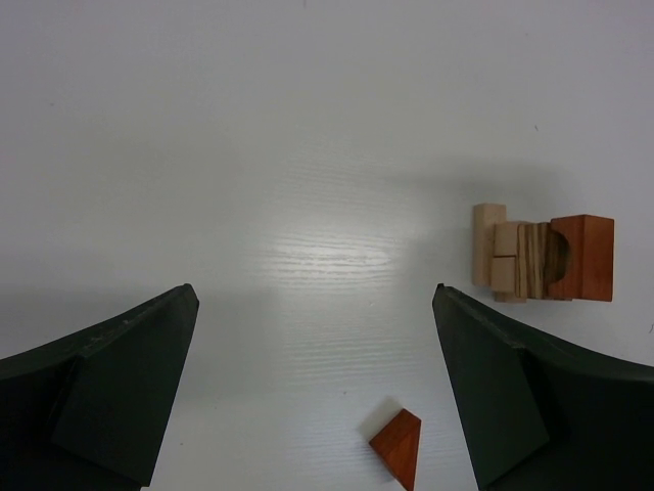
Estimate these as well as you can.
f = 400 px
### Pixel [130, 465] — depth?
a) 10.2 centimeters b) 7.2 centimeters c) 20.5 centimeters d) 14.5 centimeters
a) 10.2 centimeters

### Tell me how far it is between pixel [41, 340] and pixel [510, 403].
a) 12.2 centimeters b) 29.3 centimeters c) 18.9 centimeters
b) 29.3 centimeters

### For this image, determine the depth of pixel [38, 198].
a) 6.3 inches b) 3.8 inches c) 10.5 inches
c) 10.5 inches

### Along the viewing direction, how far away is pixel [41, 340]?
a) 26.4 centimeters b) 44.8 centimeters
a) 26.4 centimeters

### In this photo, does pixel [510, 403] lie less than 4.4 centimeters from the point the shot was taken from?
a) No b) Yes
a) No

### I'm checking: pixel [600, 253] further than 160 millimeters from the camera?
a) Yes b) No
a) Yes

